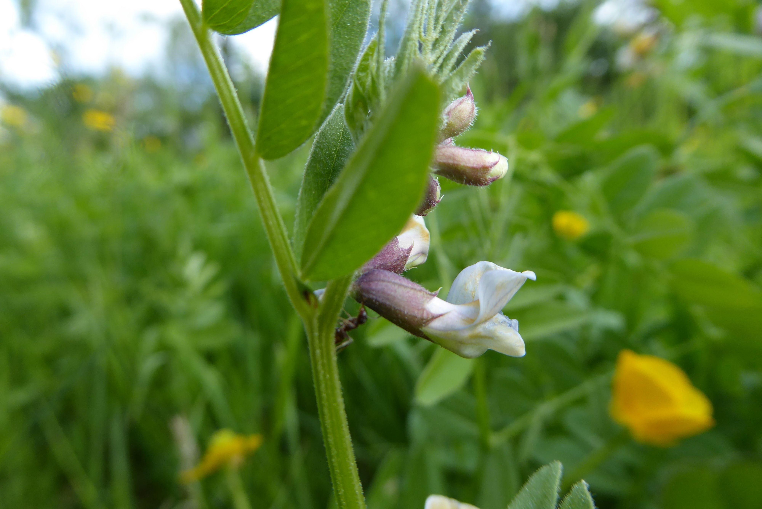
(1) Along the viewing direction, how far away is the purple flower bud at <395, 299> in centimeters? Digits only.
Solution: 6.0
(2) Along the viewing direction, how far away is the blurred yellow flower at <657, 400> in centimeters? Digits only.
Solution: 12.2
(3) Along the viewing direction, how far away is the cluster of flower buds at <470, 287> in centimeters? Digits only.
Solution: 6.0
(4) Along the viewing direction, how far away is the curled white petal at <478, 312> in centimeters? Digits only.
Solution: 5.8
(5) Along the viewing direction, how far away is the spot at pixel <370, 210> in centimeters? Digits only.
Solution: 4.9
